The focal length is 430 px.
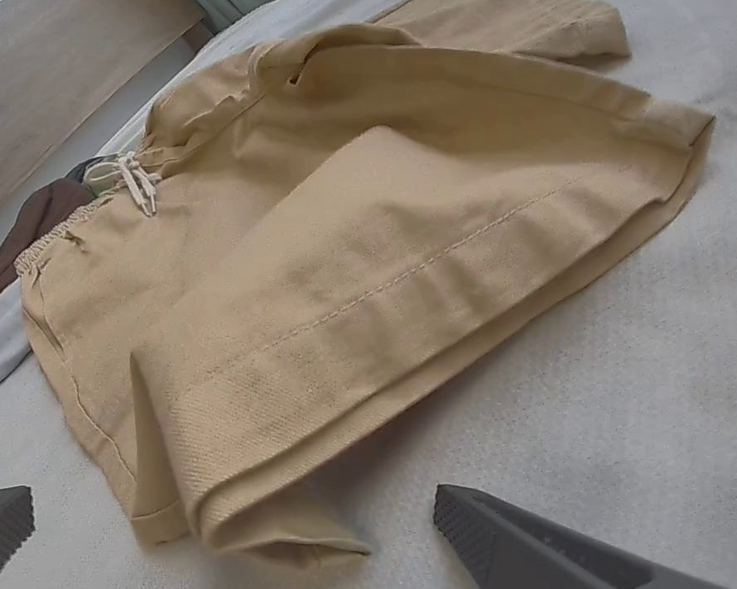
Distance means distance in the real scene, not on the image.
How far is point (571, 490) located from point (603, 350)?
35mm

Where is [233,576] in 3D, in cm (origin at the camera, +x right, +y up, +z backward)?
(-3.4, -8.4, -10.9)

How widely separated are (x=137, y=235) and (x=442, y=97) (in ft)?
0.833

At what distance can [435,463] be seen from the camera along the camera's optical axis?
110 millimetres

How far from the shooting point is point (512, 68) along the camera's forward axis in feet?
0.514

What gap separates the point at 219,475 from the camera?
0.265ft

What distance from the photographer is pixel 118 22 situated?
0.911 metres

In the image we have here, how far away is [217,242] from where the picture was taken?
233mm

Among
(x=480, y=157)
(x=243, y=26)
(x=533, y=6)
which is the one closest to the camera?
(x=480, y=157)

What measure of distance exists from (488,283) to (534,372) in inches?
1.05

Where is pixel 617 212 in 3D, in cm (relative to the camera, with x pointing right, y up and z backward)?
(7.2, 2.2, -12.0)

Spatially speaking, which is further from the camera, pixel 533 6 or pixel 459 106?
pixel 533 6

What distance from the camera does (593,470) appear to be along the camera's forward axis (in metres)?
0.091

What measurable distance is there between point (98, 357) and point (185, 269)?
8.1 centimetres

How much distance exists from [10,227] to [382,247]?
39.22 inches

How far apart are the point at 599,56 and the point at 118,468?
277mm

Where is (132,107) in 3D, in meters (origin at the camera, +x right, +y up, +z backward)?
(-0.601, 0.506, -0.958)

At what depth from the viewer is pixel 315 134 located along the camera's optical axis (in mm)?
232

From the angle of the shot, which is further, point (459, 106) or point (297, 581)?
point (459, 106)

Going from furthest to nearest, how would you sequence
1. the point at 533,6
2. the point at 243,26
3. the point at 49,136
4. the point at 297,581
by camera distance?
the point at 243,26
the point at 49,136
the point at 533,6
the point at 297,581

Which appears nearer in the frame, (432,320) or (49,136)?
(432,320)

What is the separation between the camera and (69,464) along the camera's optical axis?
0.576 ft

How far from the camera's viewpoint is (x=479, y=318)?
10.7 centimetres
